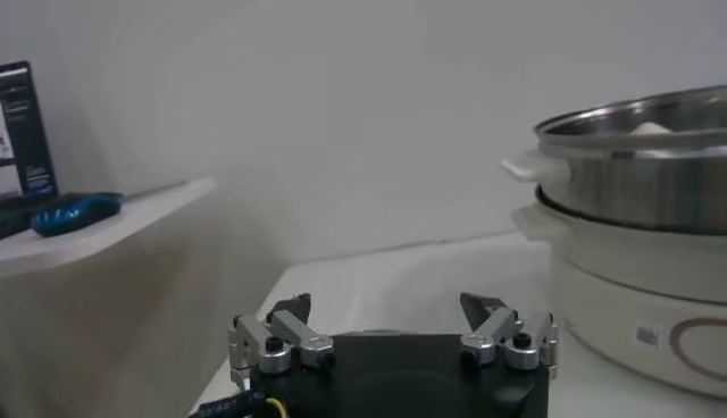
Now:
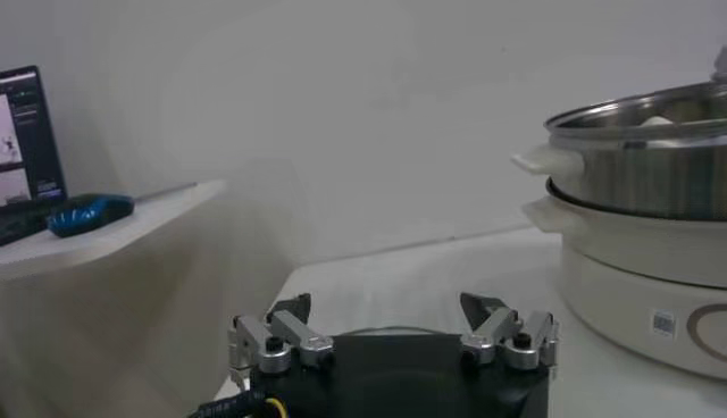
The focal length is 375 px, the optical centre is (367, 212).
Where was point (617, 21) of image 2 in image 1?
[614, 24]
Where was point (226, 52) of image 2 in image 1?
[219, 50]
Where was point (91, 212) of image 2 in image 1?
[75, 212]
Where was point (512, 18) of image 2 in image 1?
[508, 20]
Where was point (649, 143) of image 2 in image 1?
[637, 153]
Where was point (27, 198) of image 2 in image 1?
[18, 194]
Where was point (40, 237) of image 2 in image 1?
[24, 236]
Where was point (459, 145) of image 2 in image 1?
[453, 148]
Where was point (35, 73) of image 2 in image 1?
[27, 68]
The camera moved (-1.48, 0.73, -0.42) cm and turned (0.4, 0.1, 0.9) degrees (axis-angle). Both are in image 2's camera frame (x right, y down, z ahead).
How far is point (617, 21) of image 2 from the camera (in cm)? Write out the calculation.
In image 1: (614, 24)
Lens distortion: small
Without the rotation = (614, 24) rotated by (-0.4, -0.1, -0.9) degrees = (609, 24)
Parallax in x = 609 − 617 = -8 px, too small to triangulate
Estimated depth ≈ 59.8 cm
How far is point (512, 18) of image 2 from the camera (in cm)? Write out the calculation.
In image 1: (508, 20)
Lens distortion: small
Without the rotation = (508, 20) rotated by (-0.4, -0.1, -0.9) degrees = (504, 21)
Parallax in x = 504 − 512 = -8 px, too small to triangulate
Estimated depth ≈ 60.9 cm
